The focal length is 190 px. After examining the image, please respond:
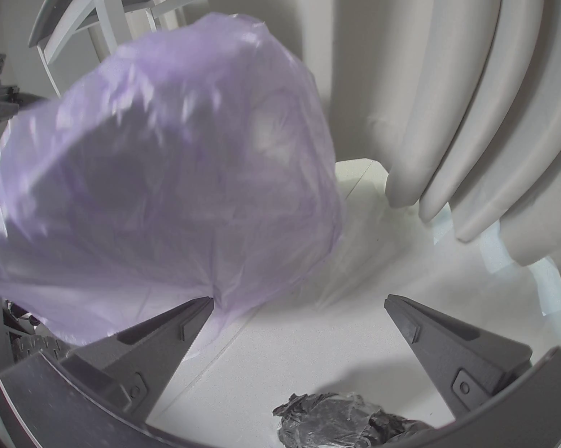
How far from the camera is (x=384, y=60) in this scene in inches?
6.27

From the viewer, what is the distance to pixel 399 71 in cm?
15.9

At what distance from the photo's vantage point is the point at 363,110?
0.746 feet

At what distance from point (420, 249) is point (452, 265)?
5.8 centimetres

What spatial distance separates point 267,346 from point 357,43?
373mm

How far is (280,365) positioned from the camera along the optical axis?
0.190m

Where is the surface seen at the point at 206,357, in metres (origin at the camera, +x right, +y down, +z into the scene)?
(-0.094, 0.167, 0.200)

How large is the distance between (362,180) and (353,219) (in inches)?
3.39

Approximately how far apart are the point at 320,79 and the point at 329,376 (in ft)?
1.172

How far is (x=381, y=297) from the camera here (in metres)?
0.212

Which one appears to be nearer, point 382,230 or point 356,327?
point 356,327

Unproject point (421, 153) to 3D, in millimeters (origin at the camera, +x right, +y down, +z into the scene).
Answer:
(162, -79, 170)

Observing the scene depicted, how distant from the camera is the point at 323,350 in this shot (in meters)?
0.192

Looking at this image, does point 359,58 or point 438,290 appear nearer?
point 359,58

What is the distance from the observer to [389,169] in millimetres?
275

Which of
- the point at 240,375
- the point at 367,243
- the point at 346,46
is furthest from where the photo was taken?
the point at 367,243

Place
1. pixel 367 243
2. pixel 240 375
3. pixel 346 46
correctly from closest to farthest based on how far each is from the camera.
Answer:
pixel 346 46 → pixel 240 375 → pixel 367 243

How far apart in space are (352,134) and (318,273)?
21.6cm

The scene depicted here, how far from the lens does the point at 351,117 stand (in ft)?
0.770

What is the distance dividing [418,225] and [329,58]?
0.268 meters

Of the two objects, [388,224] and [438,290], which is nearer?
[438,290]

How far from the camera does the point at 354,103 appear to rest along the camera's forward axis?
0.706 ft

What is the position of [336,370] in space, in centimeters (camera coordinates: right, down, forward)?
(5.9, 16.7, 17.7)
